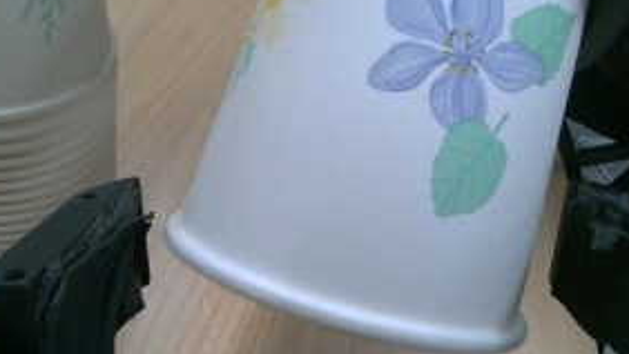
### i need the depth for pixel (x=413, y=21)
(A) 13.9 cm
(B) 7.1 cm
(B)

### distance pixel (x=380, y=266) and pixel (x=594, y=54)
(A) 3.5 cm
(B) 5.7 cm
(B)

### Distance from pixel (x=413, y=21) to pixel (x=221, y=199)?
(A) 5.4 cm
(B) 1.9 cm
(C) 3.8 cm
(D) 2.7 cm
(C)

### What depth does the camera see pixel (x=420, y=128) at?
(A) 3.5 cm
(B) 7.0 cm
(B)

### Tell me the distance from the viewpoint to pixel (x=594, y=54).
(A) 17.3 cm
(B) 8.8 cm
(B)

